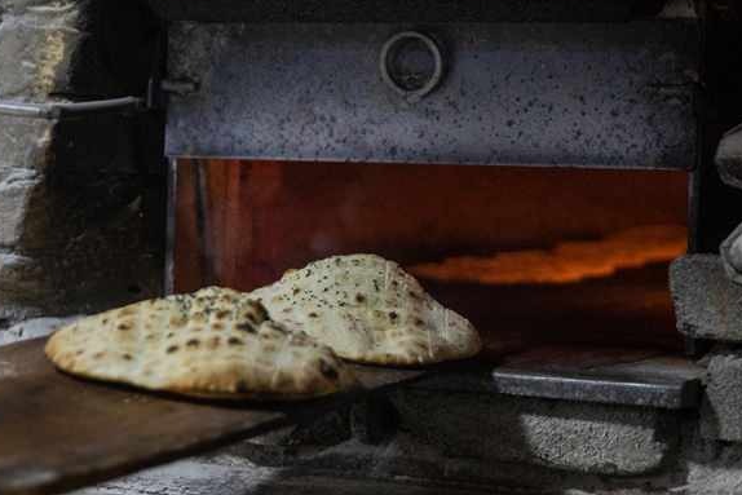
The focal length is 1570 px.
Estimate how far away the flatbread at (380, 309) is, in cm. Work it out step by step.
Edge pixels: (251, 292), (481, 345)
Real size ~ 40.9 cm
Size in pixels = sqrt((481 - 251)**2 + (345 - 292)**2) = 236 px
Distance = focal length * real size / size in pixels = 1570 * 40.9 / 236 = 272.1 cm
